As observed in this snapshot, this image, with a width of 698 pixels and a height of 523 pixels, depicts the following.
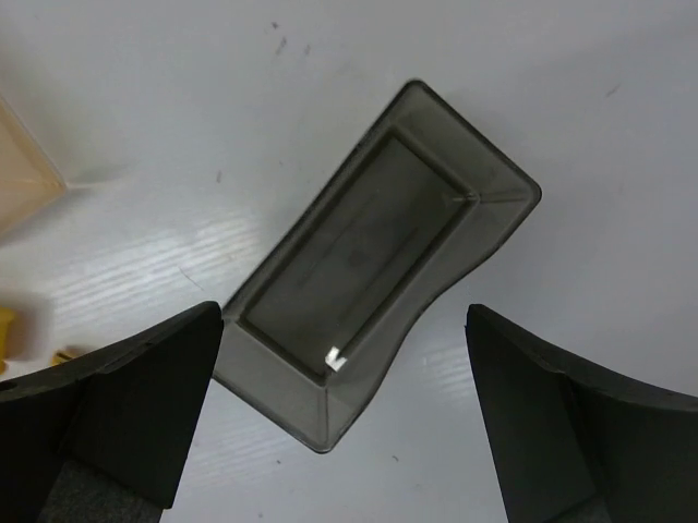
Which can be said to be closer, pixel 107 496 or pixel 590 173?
pixel 107 496

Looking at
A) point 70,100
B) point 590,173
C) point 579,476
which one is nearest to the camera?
point 579,476

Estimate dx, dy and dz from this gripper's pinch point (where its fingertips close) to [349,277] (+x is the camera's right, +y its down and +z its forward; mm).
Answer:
(0, -8, 105)

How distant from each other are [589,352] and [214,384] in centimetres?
23.5

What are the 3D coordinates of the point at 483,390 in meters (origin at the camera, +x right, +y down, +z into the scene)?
(0.038, 0.040, 0.129)

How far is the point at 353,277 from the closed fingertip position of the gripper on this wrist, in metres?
0.10

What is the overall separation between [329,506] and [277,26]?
289 mm

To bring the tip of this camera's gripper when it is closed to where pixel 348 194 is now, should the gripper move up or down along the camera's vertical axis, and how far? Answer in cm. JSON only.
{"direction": "up", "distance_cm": 5.6}

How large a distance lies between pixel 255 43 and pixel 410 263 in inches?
5.99

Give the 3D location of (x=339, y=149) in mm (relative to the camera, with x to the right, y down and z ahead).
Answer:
(-11, -62, 246)

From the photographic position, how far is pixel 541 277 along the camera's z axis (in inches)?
10.39

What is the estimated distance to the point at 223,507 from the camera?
0.866ft

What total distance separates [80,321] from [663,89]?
37.3 cm

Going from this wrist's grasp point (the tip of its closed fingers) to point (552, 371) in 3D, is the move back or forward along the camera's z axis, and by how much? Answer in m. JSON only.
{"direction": "back", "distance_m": 0.063}

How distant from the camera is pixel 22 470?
0.209 feet

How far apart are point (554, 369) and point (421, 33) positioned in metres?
0.22

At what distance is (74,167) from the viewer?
23.6 centimetres

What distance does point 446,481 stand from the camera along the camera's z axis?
0.899 feet

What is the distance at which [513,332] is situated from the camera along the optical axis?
112 mm

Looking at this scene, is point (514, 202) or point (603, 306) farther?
point (603, 306)

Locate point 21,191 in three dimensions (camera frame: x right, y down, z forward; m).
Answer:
(-0.187, -0.037, 0.235)

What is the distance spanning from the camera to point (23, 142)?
232mm

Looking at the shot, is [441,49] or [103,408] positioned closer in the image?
[103,408]

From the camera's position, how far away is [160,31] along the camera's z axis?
231 millimetres

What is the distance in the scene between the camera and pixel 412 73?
244mm

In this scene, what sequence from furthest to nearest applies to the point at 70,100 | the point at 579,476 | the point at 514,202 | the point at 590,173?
the point at 590,173, the point at 70,100, the point at 514,202, the point at 579,476

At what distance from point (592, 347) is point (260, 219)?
0.22 meters
